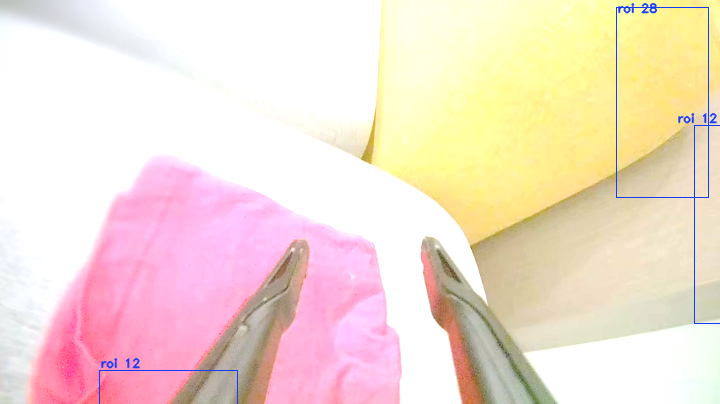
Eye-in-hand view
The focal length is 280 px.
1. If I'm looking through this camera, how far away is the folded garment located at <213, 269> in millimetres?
154 mm.
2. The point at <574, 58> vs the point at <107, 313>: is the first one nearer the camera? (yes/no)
No.
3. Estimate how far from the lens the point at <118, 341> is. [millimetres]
119 mm.
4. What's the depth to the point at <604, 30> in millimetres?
262 mm.
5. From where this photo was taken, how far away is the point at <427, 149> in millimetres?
412 mm.
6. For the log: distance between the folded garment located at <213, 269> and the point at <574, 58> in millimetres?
391 mm.
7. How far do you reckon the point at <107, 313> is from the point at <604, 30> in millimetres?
451 mm.
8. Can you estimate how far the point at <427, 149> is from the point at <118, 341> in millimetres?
395 mm.
